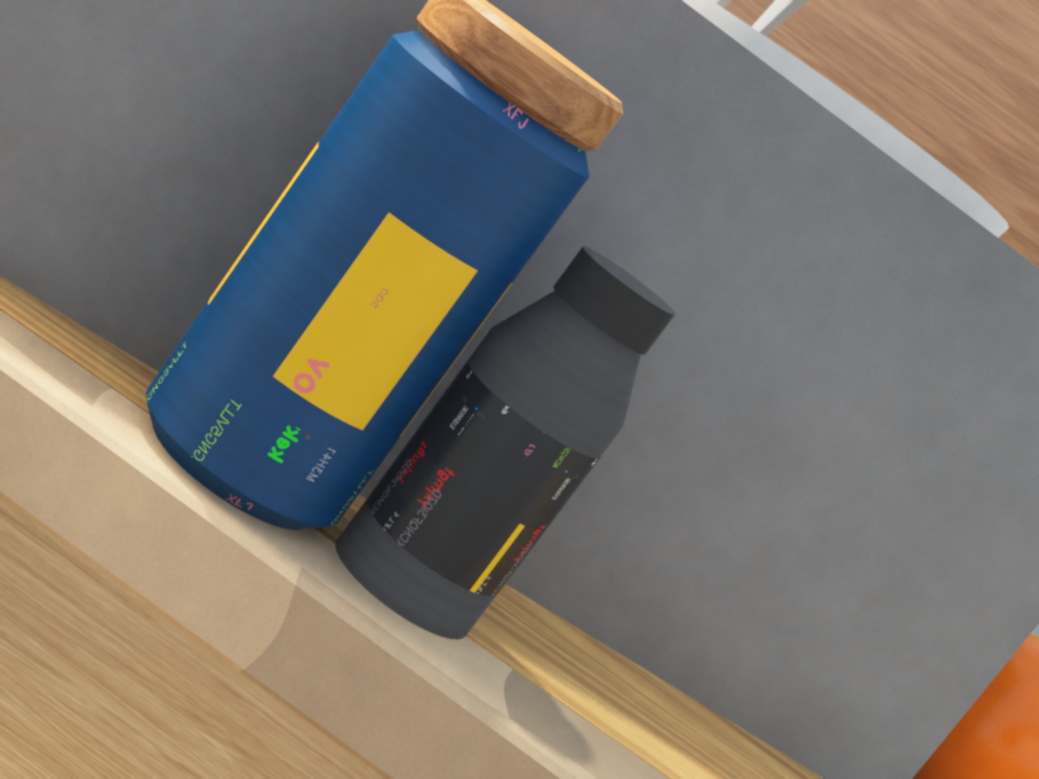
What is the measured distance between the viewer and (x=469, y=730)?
1.588 feet

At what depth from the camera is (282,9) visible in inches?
20.72

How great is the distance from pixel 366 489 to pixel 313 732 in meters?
2.24

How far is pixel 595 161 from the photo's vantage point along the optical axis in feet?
1.81

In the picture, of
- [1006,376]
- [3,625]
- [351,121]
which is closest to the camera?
[351,121]

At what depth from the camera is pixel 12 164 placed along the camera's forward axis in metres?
0.53

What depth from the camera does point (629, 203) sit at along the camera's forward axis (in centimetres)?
55.9

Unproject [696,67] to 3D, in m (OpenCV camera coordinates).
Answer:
(0.050, -0.090, 0.549)

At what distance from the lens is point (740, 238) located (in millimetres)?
567

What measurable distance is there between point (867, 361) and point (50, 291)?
0.785 feet

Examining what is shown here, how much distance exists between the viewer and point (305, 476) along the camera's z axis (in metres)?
0.49

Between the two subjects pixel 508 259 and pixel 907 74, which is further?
pixel 907 74

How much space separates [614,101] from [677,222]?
0.08 m

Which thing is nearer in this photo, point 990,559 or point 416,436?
point 416,436

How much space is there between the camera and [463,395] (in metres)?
0.50

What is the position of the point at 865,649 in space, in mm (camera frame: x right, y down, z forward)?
(110, 82, 618)

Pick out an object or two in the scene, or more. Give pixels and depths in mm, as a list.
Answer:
- bottle [504, 448]: 495 mm

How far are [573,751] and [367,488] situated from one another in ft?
0.37
